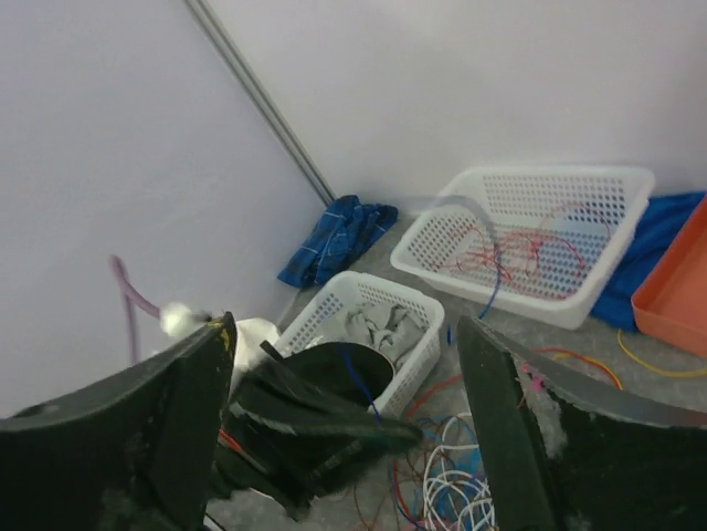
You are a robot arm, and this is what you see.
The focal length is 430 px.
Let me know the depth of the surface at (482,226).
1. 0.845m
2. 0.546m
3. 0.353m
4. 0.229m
1

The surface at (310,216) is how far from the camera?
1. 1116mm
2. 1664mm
1

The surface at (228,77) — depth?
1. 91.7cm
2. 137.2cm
1

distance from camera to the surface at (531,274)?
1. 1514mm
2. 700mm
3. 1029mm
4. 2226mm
2

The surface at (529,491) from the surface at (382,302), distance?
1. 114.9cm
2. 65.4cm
2

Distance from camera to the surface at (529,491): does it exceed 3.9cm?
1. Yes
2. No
1

